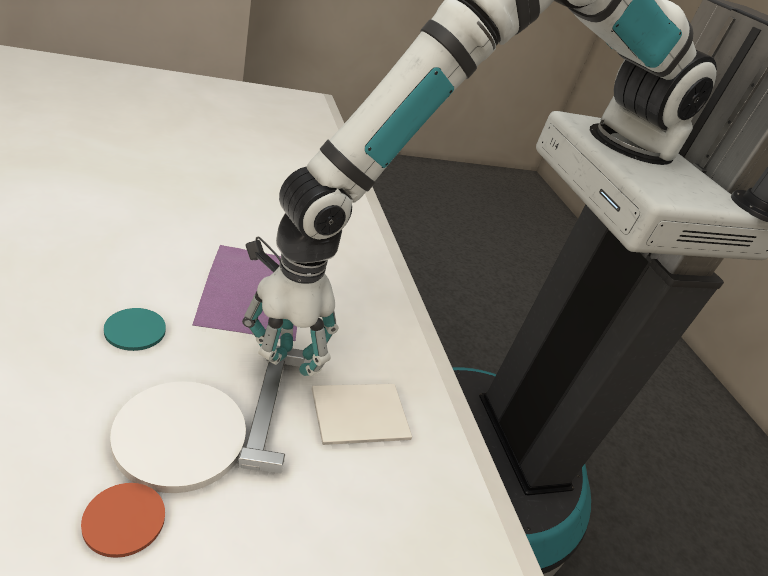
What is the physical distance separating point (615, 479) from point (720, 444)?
21.34 inches

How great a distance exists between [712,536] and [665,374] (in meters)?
0.721

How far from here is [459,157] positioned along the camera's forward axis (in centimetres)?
347.9

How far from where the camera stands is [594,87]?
3.194m

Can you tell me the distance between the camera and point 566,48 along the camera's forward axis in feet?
10.476

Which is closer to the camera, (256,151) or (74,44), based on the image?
(256,151)

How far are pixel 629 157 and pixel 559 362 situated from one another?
1.749ft

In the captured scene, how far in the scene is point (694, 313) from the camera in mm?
1098

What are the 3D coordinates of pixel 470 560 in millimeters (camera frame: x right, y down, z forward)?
(105, 330, 708)

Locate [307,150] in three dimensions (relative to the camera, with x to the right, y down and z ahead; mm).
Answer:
(-191, -343, 1458)

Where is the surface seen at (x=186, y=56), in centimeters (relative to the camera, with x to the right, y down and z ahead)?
(-73.2, -85.8, 216.7)

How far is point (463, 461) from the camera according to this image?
0.822 metres

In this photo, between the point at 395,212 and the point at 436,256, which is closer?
the point at 436,256

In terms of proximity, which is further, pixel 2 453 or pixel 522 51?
pixel 522 51

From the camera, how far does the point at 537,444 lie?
4.516 feet

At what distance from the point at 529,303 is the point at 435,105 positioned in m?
1.948

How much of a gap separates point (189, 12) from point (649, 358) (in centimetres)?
189.0

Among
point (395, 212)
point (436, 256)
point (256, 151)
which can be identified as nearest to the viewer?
point (256, 151)

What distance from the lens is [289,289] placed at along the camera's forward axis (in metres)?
0.743

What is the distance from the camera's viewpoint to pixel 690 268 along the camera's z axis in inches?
40.65

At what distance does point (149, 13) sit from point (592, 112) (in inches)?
89.72

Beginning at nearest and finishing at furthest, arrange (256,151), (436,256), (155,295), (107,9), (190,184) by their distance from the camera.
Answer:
(155,295)
(190,184)
(256,151)
(107,9)
(436,256)

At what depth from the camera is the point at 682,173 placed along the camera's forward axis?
3.052 ft
